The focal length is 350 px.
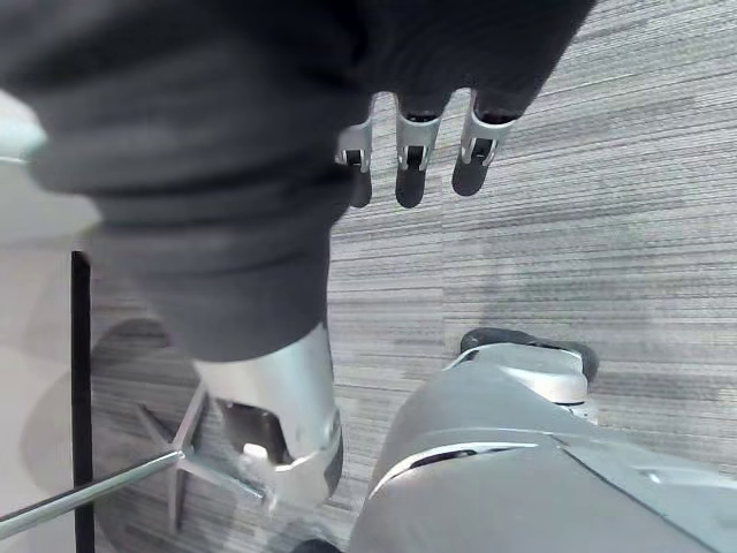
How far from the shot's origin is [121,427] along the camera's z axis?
0.91 meters

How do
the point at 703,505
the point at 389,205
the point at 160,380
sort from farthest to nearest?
the point at 160,380
the point at 389,205
the point at 703,505

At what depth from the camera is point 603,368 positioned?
473 mm

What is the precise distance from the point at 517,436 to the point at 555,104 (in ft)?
1.81

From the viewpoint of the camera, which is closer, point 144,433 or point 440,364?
point 440,364

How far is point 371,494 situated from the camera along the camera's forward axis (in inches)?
4.97

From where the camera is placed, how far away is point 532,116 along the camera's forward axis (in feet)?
1.72

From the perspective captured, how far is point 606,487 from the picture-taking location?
0.10 meters

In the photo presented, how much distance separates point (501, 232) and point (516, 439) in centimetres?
46.1

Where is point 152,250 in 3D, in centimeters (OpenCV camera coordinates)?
(-2.7, -0.5, 4.5)

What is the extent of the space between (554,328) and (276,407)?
1.734 feet

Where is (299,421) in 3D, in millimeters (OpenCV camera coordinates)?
(-11, 25, 65)

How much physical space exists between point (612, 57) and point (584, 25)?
65 mm

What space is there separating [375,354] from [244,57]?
597 millimetres

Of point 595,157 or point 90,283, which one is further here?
point 90,283

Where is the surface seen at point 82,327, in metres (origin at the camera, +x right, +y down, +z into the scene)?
(-0.804, 0.115, 1.001)

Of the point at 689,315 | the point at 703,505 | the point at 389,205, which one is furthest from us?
the point at 389,205

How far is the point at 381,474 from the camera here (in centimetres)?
13.3

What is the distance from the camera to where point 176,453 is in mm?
777

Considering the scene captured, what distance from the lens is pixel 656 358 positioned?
0.45 meters

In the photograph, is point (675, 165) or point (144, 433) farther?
point (144, 433)

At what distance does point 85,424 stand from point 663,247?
1.35 meters

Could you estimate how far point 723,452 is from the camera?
0.42 m
